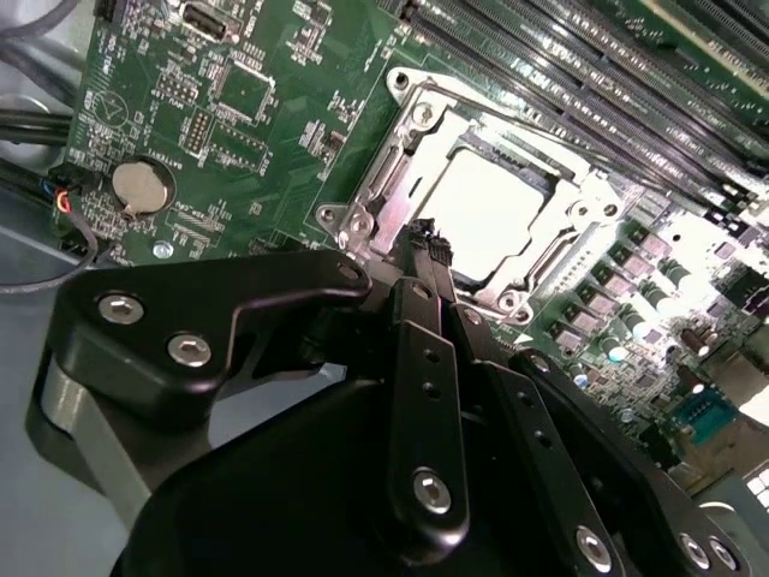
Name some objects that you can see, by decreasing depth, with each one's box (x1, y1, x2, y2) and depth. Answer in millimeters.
1. black cable: [0, 178, 52, 212], 196 mm
2. black cable: [0, 108, 72, 130], 180 mm
3. black cable: [0, 125, 67, 147], 179 mm
4. black cable: [0, 43, 76, 108], 176 mm
5. black cable: [0, 209, 99, 295], 170 mm
6. green motherboard: [67, 0, 769, 264], 168 mm
7. black RAM slot: [424, 0, 719, 189], 160 mm

